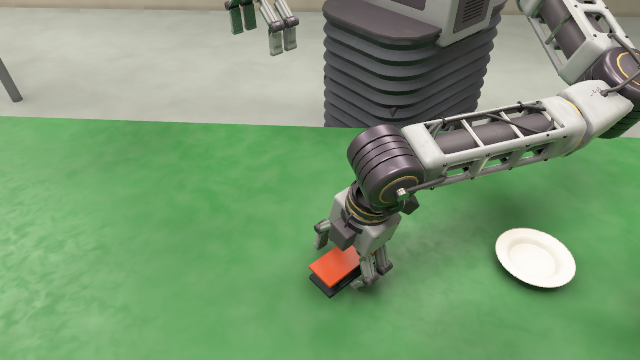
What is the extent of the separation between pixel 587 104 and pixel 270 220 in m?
0.518

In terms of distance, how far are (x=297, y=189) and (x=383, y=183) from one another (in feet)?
1.275

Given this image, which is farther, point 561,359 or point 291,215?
point 291,215

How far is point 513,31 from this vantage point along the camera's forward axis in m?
3.344

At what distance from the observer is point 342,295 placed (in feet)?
2.099

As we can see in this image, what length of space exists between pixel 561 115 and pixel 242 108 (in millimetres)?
2163

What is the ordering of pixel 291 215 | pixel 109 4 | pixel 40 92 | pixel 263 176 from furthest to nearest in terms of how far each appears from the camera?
pixel 109 4 → pixel 40 92 → pixel 263 176 → pixel 291 215

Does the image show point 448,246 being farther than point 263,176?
No

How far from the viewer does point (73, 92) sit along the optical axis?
8.838ft

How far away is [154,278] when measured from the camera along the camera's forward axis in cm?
66.8

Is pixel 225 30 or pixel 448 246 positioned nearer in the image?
pixel 448 246

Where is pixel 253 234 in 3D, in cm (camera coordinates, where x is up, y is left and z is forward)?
(-9.6, 11.7, 73.5)

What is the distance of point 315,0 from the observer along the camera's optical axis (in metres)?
3.657

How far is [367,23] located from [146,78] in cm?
229.8

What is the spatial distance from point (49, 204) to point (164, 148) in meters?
0.245

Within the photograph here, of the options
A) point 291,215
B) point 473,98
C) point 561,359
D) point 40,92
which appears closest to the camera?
point 561,359

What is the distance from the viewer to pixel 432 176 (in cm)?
48.4

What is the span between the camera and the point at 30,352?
578 mm

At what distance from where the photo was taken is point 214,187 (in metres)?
0.829

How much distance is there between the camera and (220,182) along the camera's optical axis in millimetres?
840

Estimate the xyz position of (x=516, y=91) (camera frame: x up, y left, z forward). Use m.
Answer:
(0.558, -1.239, 2.633)

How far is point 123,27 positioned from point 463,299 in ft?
12.240

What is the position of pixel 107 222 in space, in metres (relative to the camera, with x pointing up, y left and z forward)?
(-0.077, 0.387, 0.761)
